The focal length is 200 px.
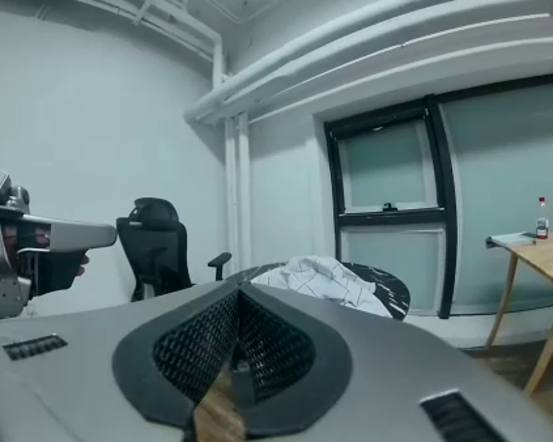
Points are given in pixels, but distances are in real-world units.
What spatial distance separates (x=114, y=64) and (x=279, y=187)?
70.29 inches

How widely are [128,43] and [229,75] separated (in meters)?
1.060

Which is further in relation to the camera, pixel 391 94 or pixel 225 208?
pixel 225 208

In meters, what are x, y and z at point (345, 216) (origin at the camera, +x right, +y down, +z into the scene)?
(0.589, -0.029, 1.687)

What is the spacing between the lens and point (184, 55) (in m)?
1.471

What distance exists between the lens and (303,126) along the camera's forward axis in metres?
1.496

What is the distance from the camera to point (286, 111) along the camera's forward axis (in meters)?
1.556

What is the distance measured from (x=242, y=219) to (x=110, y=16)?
2.260 metres

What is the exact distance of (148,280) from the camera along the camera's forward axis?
35.91 inches

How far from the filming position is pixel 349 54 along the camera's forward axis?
93.8cm

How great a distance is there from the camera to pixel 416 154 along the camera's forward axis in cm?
135.6

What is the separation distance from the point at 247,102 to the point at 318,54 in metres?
0.694

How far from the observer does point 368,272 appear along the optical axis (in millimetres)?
941

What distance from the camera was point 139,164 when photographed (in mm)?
1262

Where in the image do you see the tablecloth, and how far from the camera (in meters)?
(327, 277), 0.598 meters

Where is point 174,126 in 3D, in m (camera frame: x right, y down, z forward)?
(-0.921, -0.847, 1.497)

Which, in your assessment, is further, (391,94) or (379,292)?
(391,94)

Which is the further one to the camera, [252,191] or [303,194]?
[252,191]
